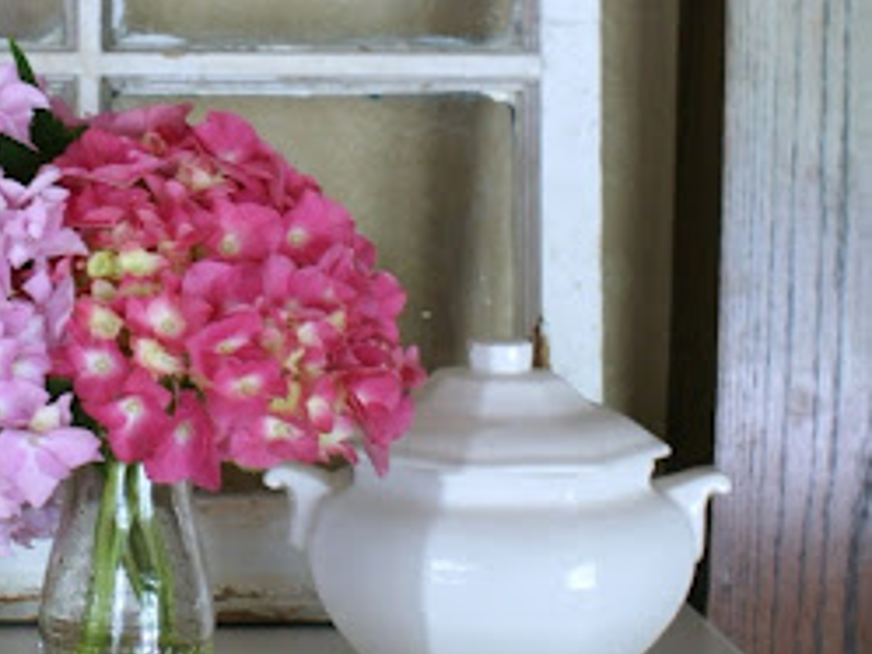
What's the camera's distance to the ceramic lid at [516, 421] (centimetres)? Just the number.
138

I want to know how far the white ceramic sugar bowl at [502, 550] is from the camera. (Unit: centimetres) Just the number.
133

